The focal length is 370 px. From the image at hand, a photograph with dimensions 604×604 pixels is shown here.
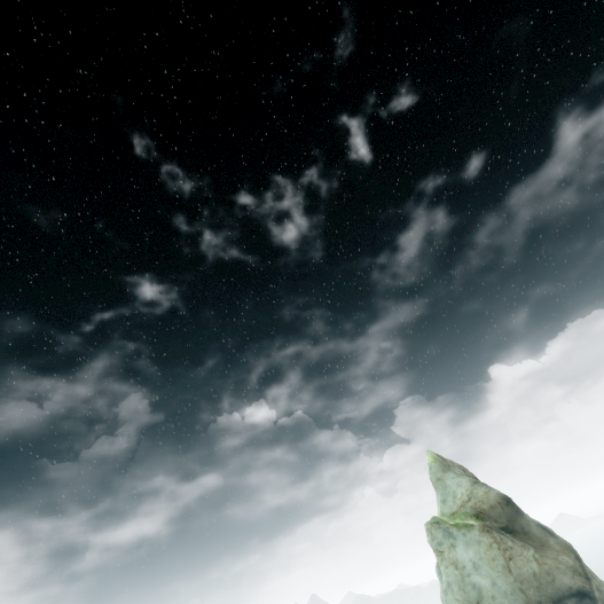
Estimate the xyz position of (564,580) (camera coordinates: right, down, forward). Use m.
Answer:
(21.48, 23.86, 26.37)

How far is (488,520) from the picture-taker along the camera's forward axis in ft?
104

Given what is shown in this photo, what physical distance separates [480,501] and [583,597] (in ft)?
31.6

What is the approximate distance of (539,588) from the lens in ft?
86.3

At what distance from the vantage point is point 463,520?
3231 centimetres

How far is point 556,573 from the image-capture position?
87.7ft

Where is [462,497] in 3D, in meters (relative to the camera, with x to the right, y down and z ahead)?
(16.29, 21.20, 34.01)

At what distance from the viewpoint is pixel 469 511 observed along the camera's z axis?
32691mm

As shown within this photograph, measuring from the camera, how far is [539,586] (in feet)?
86.7

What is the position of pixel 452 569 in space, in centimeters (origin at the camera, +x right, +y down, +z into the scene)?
(1373, 2553, 3017)

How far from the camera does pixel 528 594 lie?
26278 millimetres

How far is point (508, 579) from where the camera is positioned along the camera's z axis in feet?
89.8

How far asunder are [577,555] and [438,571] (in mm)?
13694

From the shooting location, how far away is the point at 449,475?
36987 millimetres
